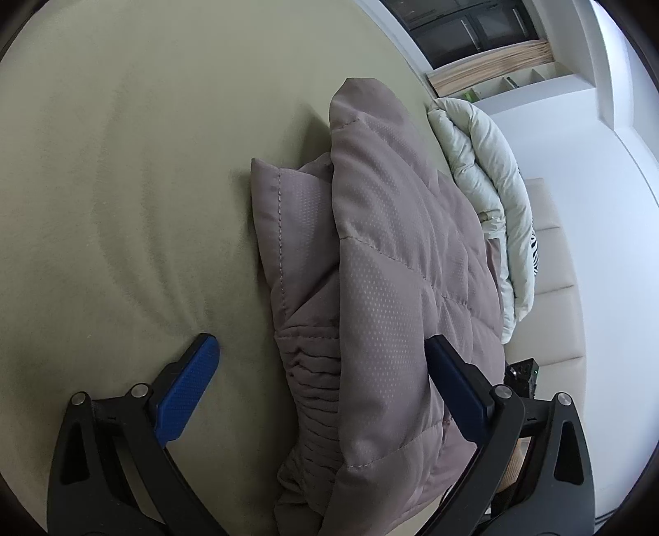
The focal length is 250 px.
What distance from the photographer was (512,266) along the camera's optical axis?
0.693 m

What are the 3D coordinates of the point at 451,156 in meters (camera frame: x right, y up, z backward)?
(0.425, 0.360, -0.717)

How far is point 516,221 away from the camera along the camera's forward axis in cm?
66.0

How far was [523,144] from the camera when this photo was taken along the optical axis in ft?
5.352

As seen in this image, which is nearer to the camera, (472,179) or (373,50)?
(373,50)

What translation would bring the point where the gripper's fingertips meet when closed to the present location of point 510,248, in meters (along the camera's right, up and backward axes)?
(0.629, 0.094, -0.559)

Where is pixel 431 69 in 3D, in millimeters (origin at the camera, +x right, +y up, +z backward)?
(1140, 2051, -1911)

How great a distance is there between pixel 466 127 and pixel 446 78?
6.738 feet

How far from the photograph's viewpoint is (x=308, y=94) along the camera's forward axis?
16.5cm

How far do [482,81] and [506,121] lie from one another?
2.334ft

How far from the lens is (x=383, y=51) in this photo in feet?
1.553

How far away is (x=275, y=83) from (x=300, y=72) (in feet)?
0.142

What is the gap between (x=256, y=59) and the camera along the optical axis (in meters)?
0.126

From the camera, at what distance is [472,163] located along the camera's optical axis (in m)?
0.697

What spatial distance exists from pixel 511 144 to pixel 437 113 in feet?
5.831

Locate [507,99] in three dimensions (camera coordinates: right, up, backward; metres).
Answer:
(1.657, 1.487, -1.467)

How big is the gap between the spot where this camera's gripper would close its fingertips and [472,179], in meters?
0.814

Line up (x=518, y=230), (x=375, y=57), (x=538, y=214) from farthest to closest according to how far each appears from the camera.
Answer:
1. (x=538, y=214)
2. (x=518, y=230)
3. (x=375, y=57)

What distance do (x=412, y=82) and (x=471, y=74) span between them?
213.8 centimetres

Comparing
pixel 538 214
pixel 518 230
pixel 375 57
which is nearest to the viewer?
pixel 375 57

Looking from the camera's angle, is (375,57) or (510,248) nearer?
(375,57)

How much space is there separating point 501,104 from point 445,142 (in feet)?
5.713

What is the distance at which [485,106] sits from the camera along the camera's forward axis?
5.325ft

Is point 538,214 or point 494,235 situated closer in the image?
point 494,235

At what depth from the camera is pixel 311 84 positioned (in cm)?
17.0
